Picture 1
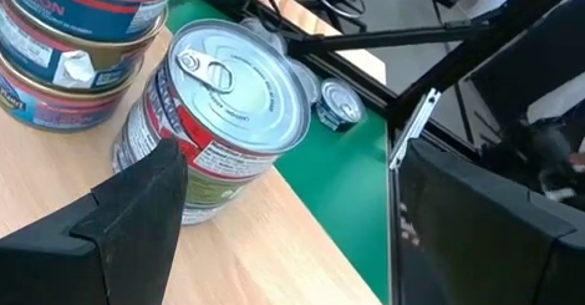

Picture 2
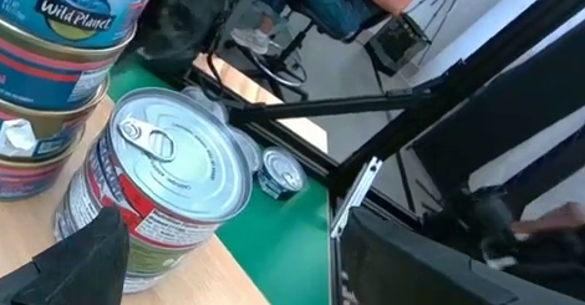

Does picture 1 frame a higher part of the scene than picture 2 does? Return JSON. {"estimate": "no"}
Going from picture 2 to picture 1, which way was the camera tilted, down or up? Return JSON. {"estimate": "down"}
